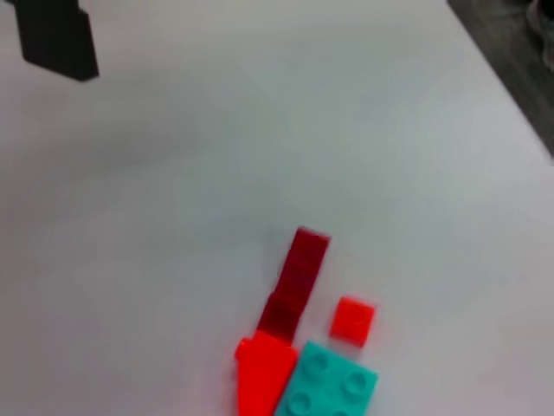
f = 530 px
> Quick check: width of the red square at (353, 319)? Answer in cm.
1.6 cm or so.
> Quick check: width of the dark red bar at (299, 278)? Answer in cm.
1.5 cm or so.
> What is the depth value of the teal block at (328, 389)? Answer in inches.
Depth: 7.9 in.
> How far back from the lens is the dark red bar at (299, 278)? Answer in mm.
It's about 224 mm away.
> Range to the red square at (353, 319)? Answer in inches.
Somewhere near 8.6 in.
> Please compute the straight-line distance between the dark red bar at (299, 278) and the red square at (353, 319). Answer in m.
Estimated: 0.028 m.
